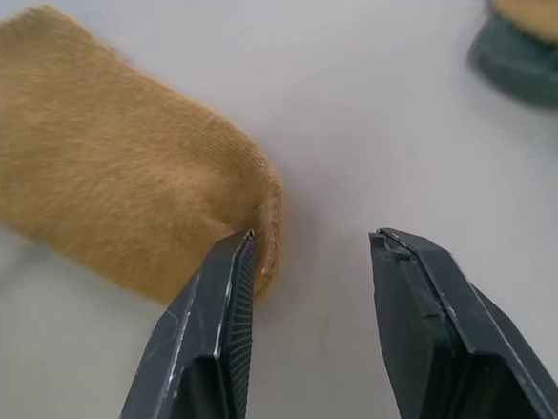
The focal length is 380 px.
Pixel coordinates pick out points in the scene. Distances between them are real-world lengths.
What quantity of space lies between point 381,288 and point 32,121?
0.371 ft

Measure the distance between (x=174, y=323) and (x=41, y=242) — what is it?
0.06 meters

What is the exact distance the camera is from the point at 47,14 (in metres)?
0.13

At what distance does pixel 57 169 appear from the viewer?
4.22 inches

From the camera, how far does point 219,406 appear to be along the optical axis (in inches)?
2.42

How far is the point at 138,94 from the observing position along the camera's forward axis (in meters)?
0.12

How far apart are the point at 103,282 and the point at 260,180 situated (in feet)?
0.17

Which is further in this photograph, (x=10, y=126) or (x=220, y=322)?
(x=10, y=126)

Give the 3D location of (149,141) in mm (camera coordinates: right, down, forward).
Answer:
(-40, -21, 116)

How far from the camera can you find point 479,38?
0.604 feet

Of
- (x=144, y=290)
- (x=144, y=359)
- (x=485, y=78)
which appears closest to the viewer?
(x=144, y=359)

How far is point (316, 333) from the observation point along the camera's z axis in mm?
98

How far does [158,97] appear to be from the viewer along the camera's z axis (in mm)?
123

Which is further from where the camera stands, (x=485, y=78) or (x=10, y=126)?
(x=485, y=78)

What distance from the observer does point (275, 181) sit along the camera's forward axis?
0.11m

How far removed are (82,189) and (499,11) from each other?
0.676 ft

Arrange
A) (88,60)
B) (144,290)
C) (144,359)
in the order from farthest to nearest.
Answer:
(88,60)
(144,290)
(144,359)

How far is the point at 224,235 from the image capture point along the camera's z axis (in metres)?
0.10

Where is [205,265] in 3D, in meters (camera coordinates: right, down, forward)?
(-0.015, 0.011, 0.075)

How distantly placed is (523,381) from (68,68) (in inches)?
5.82

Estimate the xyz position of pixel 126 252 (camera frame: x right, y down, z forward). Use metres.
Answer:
(-0.040, 0.011, 0.099)

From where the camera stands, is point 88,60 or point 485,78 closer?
point 88,60
